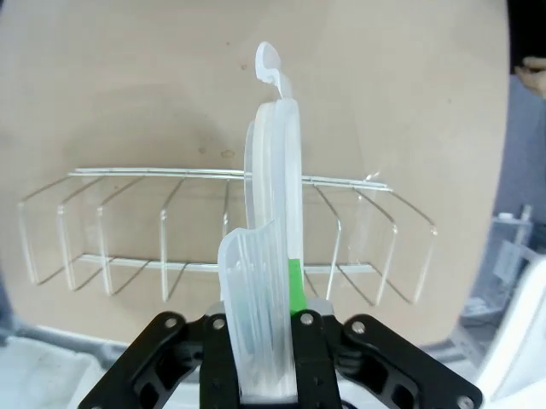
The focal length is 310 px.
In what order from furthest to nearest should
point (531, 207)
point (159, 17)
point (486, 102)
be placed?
point (531, 207) > point (486, 102) > point (159, 17)

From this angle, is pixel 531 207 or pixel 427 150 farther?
pixel 531 207

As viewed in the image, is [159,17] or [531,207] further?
[531,207]

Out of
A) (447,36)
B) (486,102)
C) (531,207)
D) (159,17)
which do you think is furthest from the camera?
(531,207)

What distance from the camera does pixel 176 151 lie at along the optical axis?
266mm

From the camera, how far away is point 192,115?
25.8cm

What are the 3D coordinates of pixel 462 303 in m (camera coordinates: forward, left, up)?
(0.349, -0.254, -0.125)

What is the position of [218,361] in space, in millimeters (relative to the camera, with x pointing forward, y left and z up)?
(85, 16, -46)

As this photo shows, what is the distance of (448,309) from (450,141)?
0.714 ft

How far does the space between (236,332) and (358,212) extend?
230 millimetres

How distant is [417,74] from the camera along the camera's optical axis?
265 mm

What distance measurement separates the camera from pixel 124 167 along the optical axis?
26.4cm

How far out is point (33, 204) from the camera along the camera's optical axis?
0.260 m

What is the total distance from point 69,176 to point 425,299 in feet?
1.375

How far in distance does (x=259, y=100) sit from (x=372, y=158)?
0.391 ft

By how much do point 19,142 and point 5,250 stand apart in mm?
132

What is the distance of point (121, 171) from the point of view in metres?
0.262

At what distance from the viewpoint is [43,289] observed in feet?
0.935

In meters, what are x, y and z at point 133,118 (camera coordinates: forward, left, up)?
(0.253, 0.125, 0.083)

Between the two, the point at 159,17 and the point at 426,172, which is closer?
the point at 159,17

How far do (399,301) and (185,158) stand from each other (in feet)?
0.926

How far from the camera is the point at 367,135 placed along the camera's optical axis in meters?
0.279

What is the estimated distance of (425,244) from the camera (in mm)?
318
